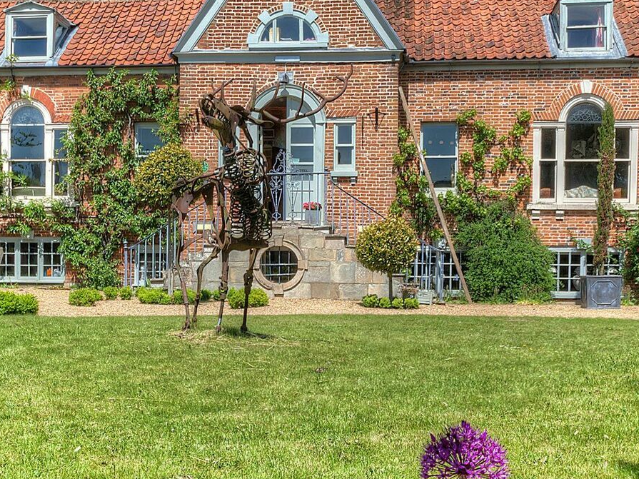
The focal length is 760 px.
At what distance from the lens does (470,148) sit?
1705 cm

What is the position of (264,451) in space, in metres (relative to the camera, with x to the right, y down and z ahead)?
(-0.33, 1.26, 4.49)

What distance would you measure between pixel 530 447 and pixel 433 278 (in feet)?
39.8

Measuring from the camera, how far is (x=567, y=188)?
1727 cm

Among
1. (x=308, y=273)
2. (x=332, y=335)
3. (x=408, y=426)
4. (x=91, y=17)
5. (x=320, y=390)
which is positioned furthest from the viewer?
(x=91, y=17)

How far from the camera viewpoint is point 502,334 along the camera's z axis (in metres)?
10.2

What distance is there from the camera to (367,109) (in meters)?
16.4

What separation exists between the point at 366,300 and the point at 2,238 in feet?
29.6

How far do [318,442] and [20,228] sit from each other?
14.1 meters

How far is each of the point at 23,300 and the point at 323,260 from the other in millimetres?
5830

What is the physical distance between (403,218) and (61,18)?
9.87 meters

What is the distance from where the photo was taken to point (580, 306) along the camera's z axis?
15245 millimetres

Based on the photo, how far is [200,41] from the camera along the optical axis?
653 inches

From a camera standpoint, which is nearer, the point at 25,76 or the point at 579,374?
the point at 579,374

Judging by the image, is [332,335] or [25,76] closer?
[332,335]

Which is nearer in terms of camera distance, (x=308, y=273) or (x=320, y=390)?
(x=320, y=390)

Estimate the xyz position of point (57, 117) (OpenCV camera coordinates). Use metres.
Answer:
(-6.14, -2.86, 17.53)

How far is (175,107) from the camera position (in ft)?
55.7

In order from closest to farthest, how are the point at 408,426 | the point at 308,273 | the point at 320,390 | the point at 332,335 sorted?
the point at 408,426
the point at 320,390
the point at 332,335
the point at 308,273

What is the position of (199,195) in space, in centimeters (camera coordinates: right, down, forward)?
(-136, -50, 849)

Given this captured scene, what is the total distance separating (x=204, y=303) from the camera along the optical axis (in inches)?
556

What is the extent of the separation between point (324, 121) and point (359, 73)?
1285mm

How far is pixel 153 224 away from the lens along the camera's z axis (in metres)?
16.7
